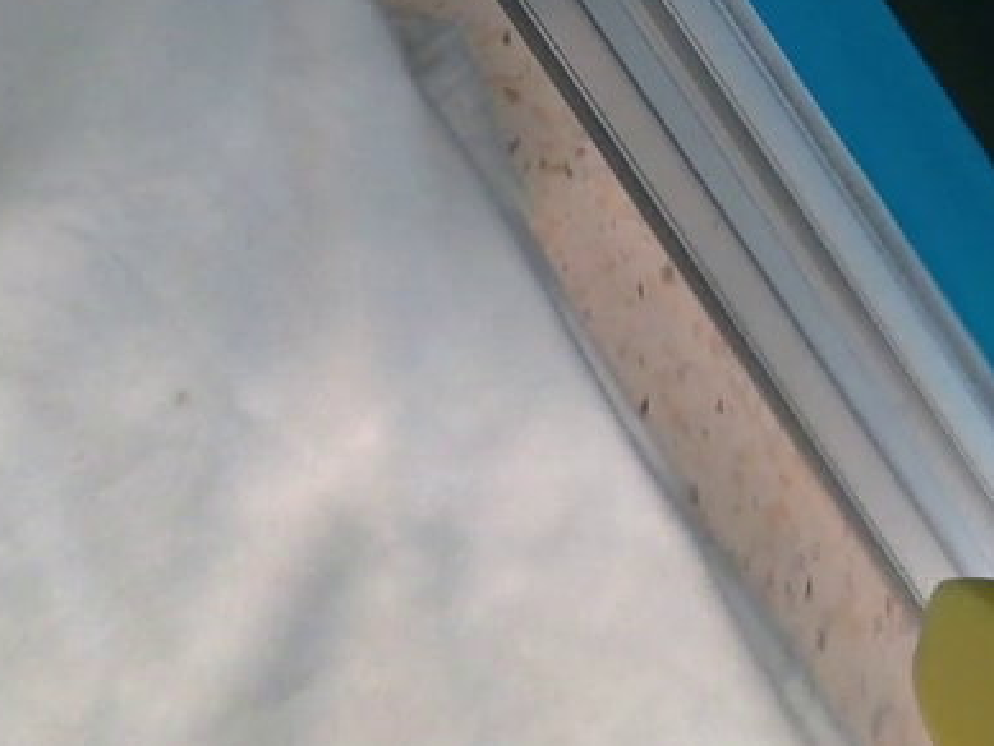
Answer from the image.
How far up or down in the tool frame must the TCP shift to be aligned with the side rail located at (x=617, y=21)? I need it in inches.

up by 1.2

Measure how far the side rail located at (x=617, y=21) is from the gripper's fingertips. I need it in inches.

4.7

